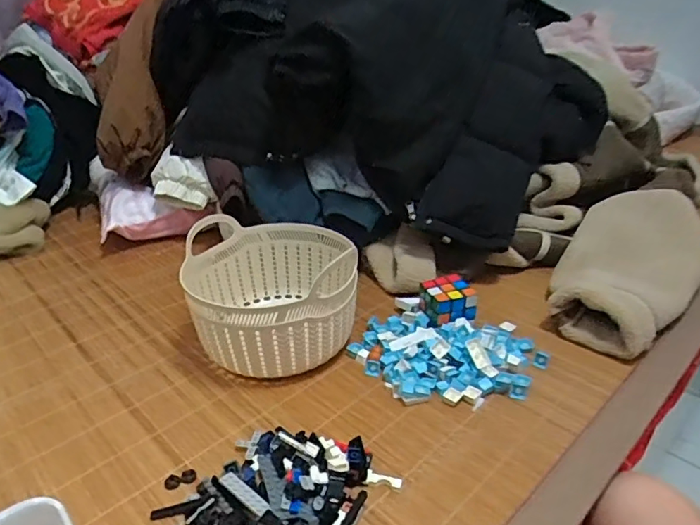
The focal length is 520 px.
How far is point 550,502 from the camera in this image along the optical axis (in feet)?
1.64

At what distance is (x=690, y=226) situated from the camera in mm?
916

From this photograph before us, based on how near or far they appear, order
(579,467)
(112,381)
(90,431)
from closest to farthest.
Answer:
(579,467)
(90,431)
(112,381)

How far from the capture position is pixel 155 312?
2.630 ft

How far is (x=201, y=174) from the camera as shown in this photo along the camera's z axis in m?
0.94

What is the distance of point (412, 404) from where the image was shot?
0.62 meters

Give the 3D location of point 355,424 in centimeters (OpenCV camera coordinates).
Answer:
(0.6, 18.3, 59.2)

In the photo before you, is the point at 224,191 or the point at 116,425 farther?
the point at 224,191

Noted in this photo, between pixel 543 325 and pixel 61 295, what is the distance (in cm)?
74.4

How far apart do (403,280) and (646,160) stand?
2.064ft

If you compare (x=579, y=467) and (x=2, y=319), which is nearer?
(x=579, y=467)

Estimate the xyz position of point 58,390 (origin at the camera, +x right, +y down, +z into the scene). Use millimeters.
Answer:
(-364, 159, 655)

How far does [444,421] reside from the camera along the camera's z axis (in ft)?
1.95

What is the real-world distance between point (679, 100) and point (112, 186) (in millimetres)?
1548

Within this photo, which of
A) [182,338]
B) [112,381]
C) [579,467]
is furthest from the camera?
[182,338]

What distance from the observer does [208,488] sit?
51.9cm

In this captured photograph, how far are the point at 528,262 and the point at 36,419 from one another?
0.74m

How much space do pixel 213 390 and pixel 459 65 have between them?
65.4 centimetres

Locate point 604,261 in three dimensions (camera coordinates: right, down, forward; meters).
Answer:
(0.408, -0.002, 0.841)

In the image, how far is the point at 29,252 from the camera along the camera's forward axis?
38.68 inches

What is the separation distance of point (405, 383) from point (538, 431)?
0.517 ft

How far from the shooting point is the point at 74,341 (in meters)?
0.74
